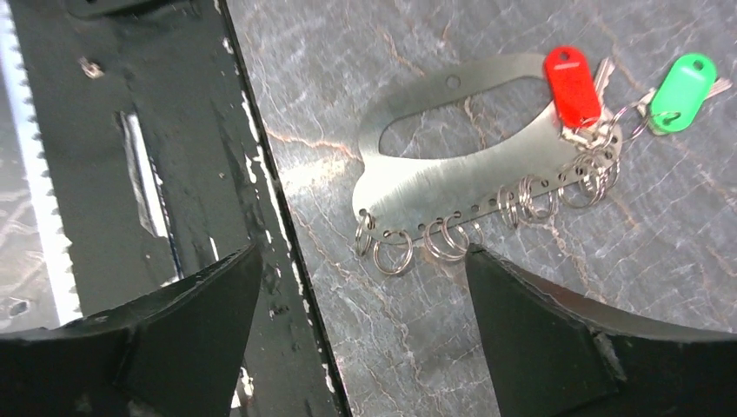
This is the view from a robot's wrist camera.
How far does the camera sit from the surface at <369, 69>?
8.3 inches
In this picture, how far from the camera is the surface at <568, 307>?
3.3 inches
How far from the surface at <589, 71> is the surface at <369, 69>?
4.8 inches
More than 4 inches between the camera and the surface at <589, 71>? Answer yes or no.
Yes
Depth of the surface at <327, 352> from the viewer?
7.7 inches
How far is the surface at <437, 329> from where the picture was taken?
7.6 inches
